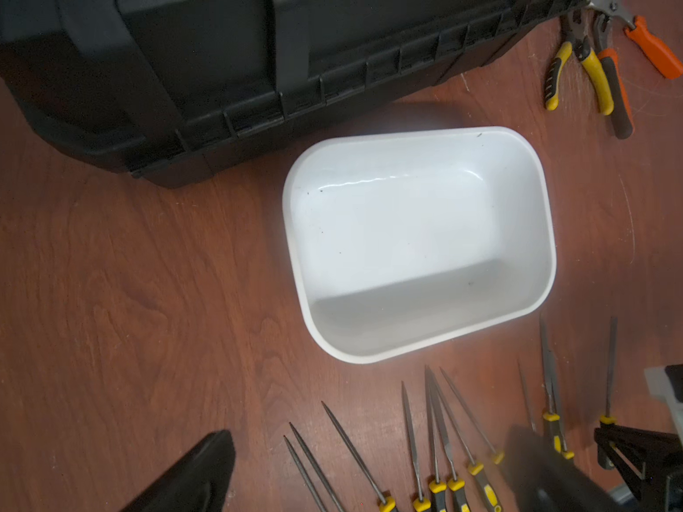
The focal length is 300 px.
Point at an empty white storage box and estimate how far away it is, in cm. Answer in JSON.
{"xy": [413, 338], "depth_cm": 25.2}
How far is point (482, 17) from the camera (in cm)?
20.6
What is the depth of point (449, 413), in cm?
32.1
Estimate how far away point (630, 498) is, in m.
0.39
